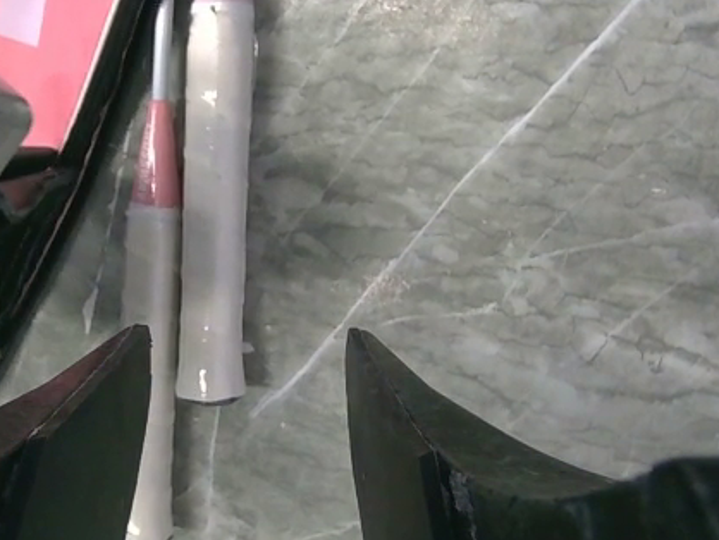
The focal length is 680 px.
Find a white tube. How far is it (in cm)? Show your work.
Pixel: (219, 42)
Edge pixels: (210, 403), (221, 1)
Span in the image = √((221 - 210)² + (403 - 1)²) = 402 px
Real span ≈ 16.1 cm
Distance = focal length · real span / span in the image = 680 · 16.1 / 402 = 27.2 cm
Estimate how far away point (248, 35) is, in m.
0.262
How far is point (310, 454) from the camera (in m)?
0.296
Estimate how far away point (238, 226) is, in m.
0.275
